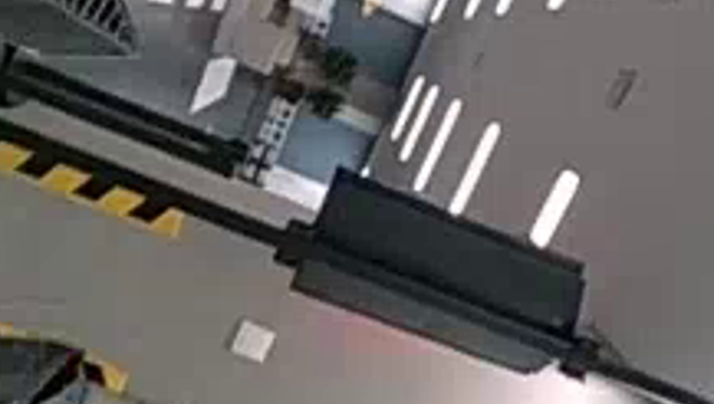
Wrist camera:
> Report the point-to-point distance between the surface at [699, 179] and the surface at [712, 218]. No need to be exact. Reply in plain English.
A string stretched from the surface at [699, 179] to the surface at [712, 218] would measure 0.3 m.
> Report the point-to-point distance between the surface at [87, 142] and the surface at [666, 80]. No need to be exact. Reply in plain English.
A string stretched from the surface at [87, 142] to the surface at [666, 80] would measure 2.8 m.
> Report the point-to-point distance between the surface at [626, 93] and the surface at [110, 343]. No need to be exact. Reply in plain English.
A string stretched from the surface at [626, 93] to the surface at [110, 343] would measure 3.1 m.
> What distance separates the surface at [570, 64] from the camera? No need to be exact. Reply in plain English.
From the look of it, the surface at [570, 64] is 5.2 m from the camera.
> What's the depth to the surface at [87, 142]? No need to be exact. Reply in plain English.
From the viewpoint of this photo, the surface at [87, 142] is 2.4 m away.
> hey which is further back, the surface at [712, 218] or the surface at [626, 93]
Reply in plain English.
In this photo, of the surface at [712, 218] and the surface at [626, 93], the more distant one is the surface at [626, 93].
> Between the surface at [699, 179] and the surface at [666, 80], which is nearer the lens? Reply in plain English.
Weighing the surface at [666, 80] against the surface at [699, 179] for camera distance, the nearer is the surface at [699, 179].
